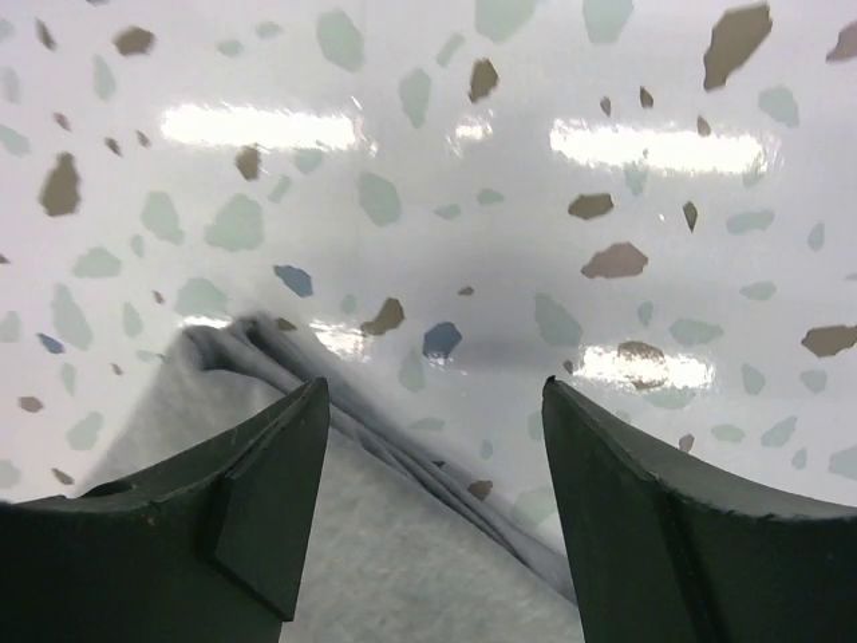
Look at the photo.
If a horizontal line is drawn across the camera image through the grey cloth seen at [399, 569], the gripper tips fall above it.
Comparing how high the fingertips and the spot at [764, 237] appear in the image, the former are lower.
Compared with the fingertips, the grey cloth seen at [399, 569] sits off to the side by 1.4 cm left.
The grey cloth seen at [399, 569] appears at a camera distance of 21.1 cm.
